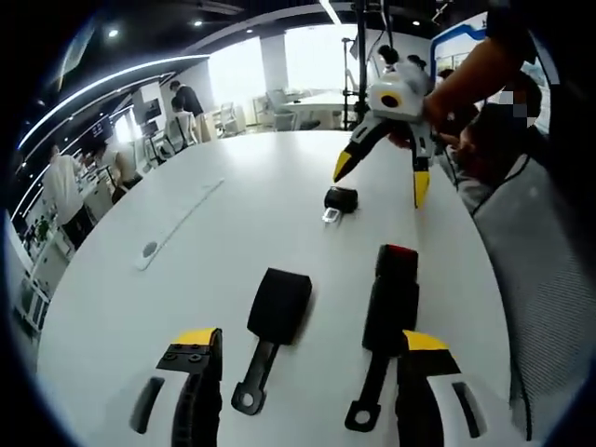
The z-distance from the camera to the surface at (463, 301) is 18.2 centimetres.
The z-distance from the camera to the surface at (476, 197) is 52.1 centimetres.
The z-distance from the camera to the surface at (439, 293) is 19.6 centimetres.
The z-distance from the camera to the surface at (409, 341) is 8.5 centimetres.
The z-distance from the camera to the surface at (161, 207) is 40.2 centimetres.
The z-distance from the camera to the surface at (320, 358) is 16.5 centimetres.
